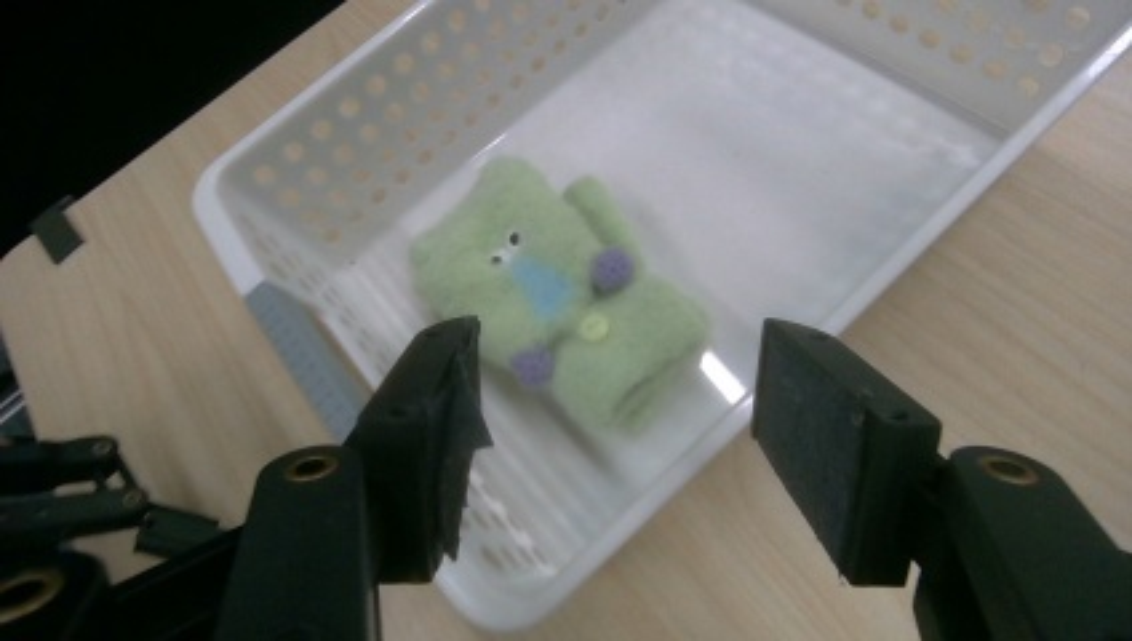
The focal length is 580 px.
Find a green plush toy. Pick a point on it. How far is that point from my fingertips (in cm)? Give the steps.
Where the fingertips would meet: at (610, 354), depth ≈ 11.2 cm
Green plush toy: at (529, 260), depth ≈ 22.3 cm
Ahead = object depth − fingertip depth = 22.3 − 11.2 = 11.1 cm
Right of the fingertips ≈ -2.2 cm
Down from the fingertips ≈ -2.9 cm
Straight-line distance = √(ahead² + right² + down²) = √(11.1² + (-2.2)² + (-2.9)²) = 11.7 cm
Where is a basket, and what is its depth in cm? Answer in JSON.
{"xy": [791, 126], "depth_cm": 27.7}
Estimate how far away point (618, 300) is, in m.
0.22
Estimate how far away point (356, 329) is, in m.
0.25
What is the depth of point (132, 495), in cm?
19.7
